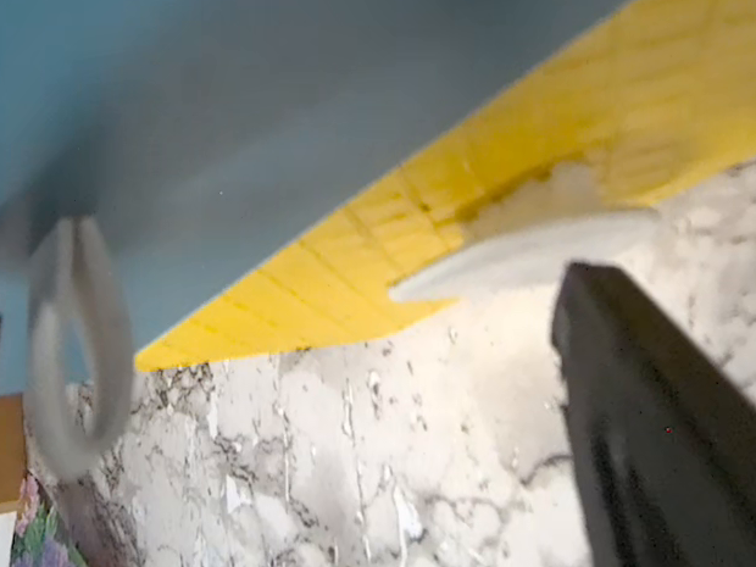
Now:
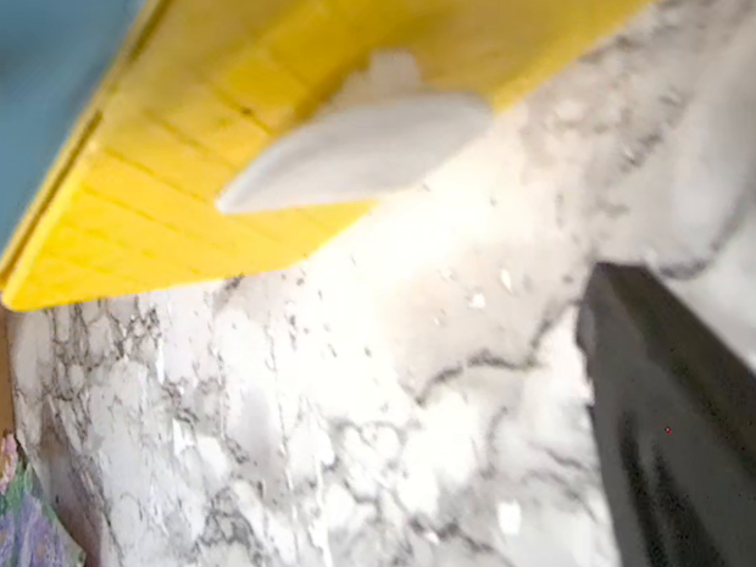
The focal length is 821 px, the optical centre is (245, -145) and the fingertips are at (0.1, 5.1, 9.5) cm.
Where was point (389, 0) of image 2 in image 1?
[601, 125]
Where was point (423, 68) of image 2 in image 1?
[597, 179]
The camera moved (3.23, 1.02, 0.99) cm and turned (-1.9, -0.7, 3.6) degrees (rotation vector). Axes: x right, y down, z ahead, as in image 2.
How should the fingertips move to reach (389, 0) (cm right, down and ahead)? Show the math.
Match in image 1: (601, 125)
Lens distortion: small
Without the rotation = (601, 125) rotated by (1.9, 0.7, -3.6) degrees = (625, 74)
Shift in x = 625 − 389 = 236 px
Pixels from centre = 625 − 245 = 380 px
Depth = (focal length × move right − pixels from centre × move ahead) ÷ shift = (821 × 3.23 − 380 × 0.99) ÷ 236 = (2651.83 − 376.2) ÷ 236 = 2275.63 ÷ 236 = 9.6 cm
Right of the camera = (x − centre x) × depth ÷ focal length = (389 − 245) × 9.6 ÷ 821 = 1.7 cm
Down from the camera = (y − centre y) × depth ÷ focal length = (0 − (-145)) × 9.6 ÷ 821 = 1.7 cm
From the fingertips = (right, down, depth) − fingertips = (1.7, 1.7, 9.6) − (0.1, 5.1, 9.5) = (1.6, -3.4, 0.1) cm
Between the fingers? no
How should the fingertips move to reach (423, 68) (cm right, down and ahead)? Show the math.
Match in image 1: (597, 179)
Lens distortion: small
Without the rotation = (597, 179) rotated by (1.9, 0.7, -3.6) degrees = (623, 127)
Shift in x = 623 − 423 = 200 px
Pixels from centre = 623 − 245 = 378 px
Depth = (focal length × move right − pixels from centre × move ahead) ÷ shift = (821 × 3.23 − 378 × 0.99) ÷ 200 = (2651.83 − 374.22) ÷ 200 = 2277.61 ÷ 200 = 11.4 cm
Right of the camera ≈ 2.5 cm
Down from the camera ≈ 2.8 cm
From the fingertips = (right, down, depth) − fingertips = (2.5, 2.8, 11.4) − (0.1, 5.1, 9.5) = (2.4, -2.3, 1.9) cm
Between the fingers? no
